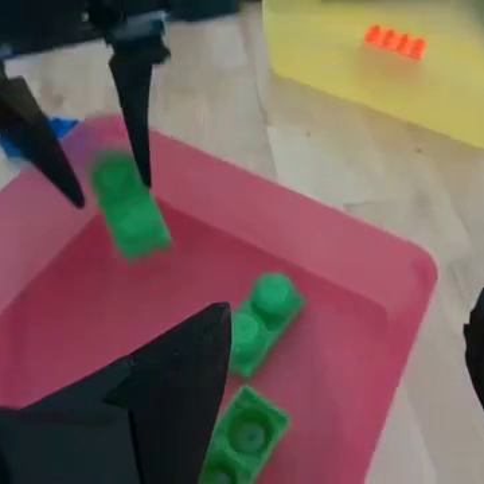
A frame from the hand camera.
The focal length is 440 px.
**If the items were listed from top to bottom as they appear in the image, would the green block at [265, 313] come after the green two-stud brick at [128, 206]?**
Yes

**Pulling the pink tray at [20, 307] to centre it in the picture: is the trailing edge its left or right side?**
Left

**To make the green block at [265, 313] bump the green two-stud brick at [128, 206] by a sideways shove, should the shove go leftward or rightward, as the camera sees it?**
Leftward

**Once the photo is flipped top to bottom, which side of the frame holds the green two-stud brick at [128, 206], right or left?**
Left

